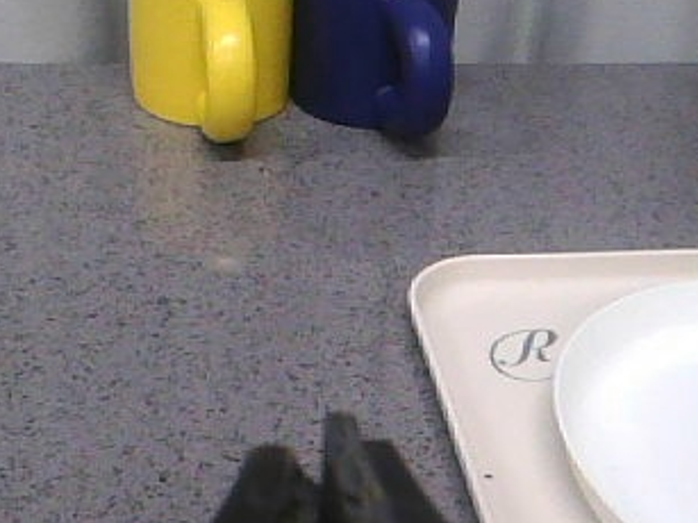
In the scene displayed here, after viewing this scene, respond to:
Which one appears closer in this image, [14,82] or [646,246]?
[646,246]

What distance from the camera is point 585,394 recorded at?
15.88 inches

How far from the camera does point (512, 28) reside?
689 mm

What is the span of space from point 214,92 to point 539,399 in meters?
0.225

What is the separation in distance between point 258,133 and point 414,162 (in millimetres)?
85

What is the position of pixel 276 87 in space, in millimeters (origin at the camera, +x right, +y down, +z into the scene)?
(-39, -94, 600)

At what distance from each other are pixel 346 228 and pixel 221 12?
0.410 ft

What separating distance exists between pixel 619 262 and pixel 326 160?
6.32 inches

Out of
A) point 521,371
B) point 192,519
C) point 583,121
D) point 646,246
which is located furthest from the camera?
point 583,121

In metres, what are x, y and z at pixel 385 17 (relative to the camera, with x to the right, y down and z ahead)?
(0.018, -0.123, 0.561)

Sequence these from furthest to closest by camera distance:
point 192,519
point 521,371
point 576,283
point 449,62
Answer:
point 449,62 > point 576,283 > point 521,371 > point 192,519

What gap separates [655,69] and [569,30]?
0.057 metres

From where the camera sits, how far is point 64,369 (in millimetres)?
409

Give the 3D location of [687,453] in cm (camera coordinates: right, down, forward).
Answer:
(11.6, 6.6, 38.9)

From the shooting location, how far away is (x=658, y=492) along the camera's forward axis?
0.372 meters

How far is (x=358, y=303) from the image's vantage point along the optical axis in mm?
459

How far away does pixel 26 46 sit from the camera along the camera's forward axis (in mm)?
645

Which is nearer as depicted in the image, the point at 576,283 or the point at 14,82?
the point at 576,283

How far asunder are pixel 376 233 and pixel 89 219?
0.426 ft

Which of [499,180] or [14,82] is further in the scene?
[14,82]

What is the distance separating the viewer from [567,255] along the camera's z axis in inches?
18.79

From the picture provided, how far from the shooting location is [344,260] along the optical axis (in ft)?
1.597

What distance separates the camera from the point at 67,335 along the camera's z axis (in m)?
0.426
